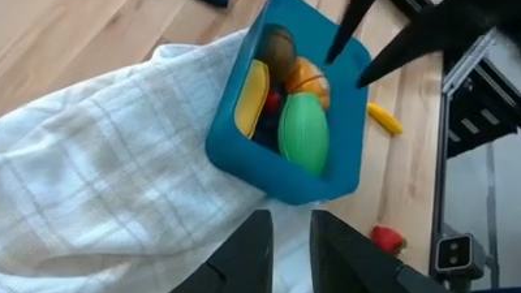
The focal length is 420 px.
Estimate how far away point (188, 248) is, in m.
0.33
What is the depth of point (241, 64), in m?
0.38
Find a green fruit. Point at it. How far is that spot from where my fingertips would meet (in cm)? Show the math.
Where the fingertips would meet: at (298, 232), depth ≈ 11.0 cm
Green fruit: at (304, 126), depth ≈ 38.8 cm
Ahead = object depth − fingertip depth = 38.8 − 11.0 = 27.8 cm
Right of the fingertips ≈ 3.1 cm
Down from the fingertips ≈ -4.8 cm
Total distance = √(ahead² + right² + down²) = √(27.8² + 3.1² + (-4.8)²) = 28.4 cm
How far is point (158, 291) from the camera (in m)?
0.31
